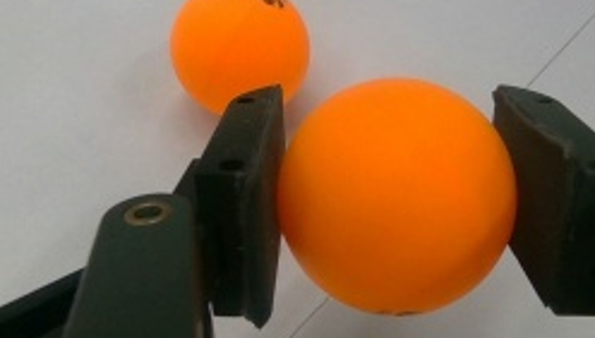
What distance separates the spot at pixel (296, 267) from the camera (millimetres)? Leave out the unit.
145
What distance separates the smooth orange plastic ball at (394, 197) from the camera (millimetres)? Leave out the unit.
73
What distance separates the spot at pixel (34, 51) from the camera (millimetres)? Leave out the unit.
183
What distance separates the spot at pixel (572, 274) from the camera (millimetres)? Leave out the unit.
75
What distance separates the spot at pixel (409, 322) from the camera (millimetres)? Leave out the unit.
137
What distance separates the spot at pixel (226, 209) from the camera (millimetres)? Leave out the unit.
80
